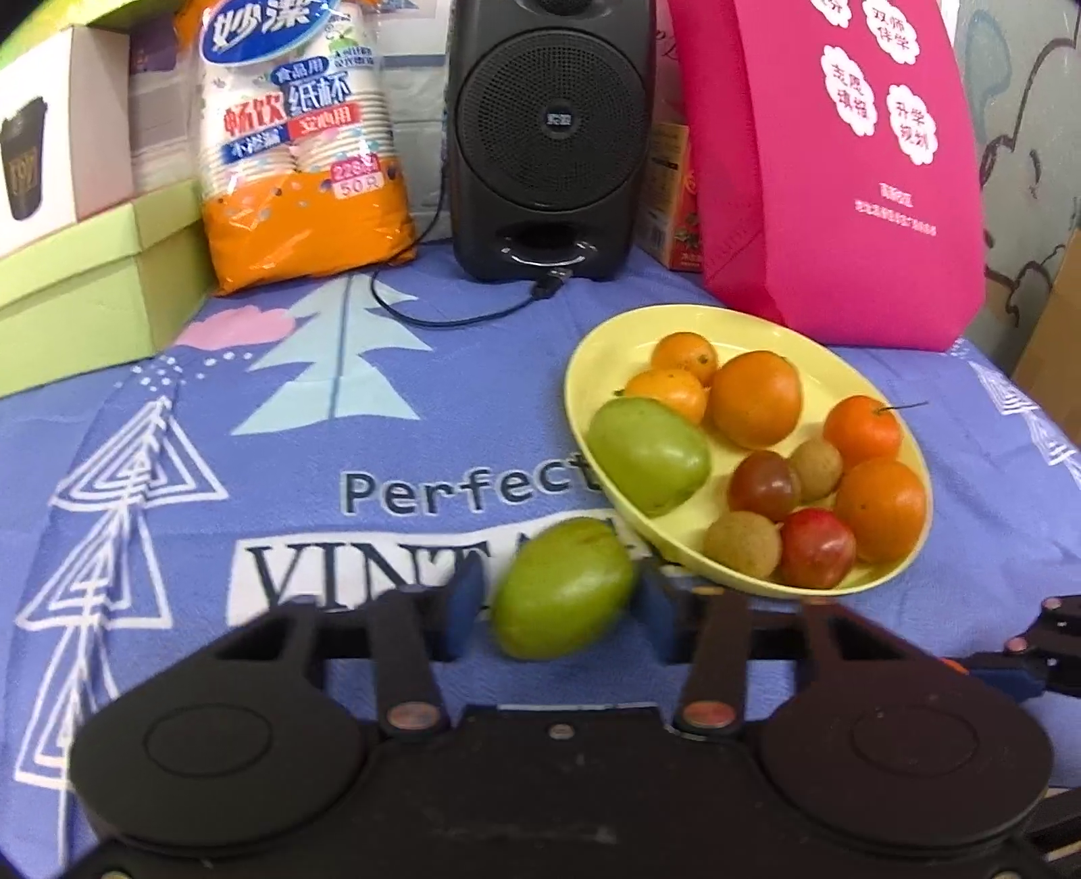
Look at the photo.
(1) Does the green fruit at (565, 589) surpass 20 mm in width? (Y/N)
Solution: Y
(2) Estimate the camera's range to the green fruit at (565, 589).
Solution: 5.1 in
